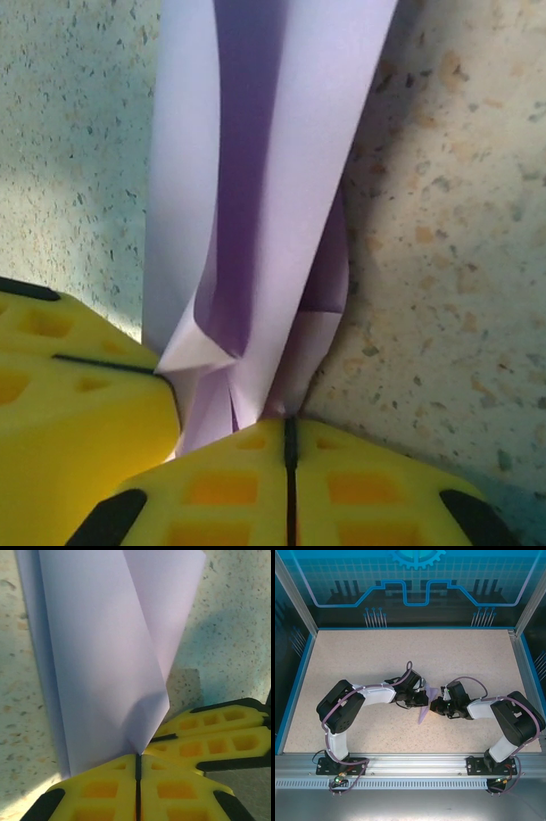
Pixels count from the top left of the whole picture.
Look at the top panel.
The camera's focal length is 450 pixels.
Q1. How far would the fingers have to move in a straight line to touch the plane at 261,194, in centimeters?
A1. 5.2 cm

